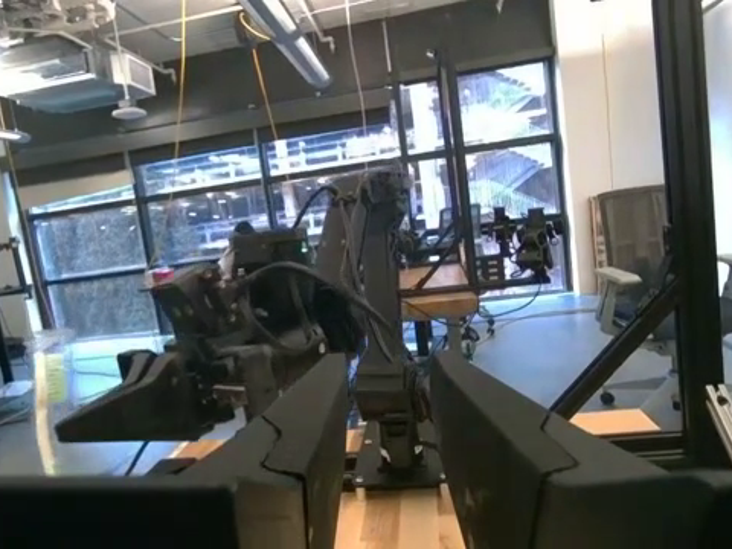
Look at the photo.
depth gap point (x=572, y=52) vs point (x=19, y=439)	90cm
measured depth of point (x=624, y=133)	407cm
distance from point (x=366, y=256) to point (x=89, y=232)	501cm
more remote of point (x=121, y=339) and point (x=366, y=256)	point (x=121, y=339)
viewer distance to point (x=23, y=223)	479cm
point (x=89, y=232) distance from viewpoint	479cm
